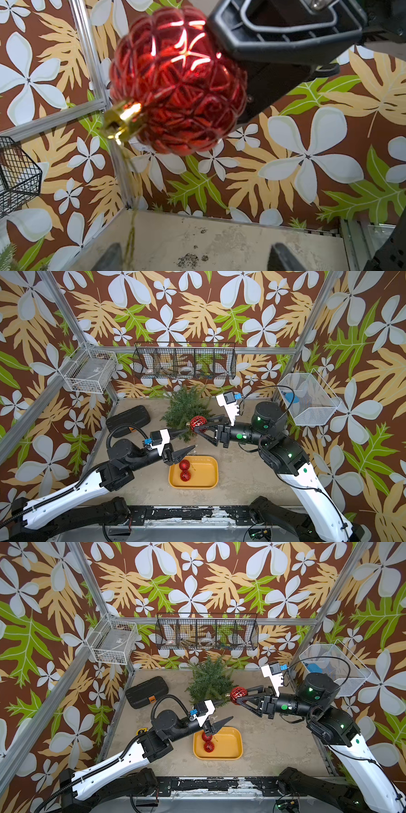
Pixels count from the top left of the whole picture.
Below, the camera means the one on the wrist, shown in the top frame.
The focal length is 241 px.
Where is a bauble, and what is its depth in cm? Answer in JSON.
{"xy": [177, 80], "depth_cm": 7.6}
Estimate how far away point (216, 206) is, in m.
0.829
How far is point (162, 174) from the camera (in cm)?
87.9
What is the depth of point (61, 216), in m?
0.713
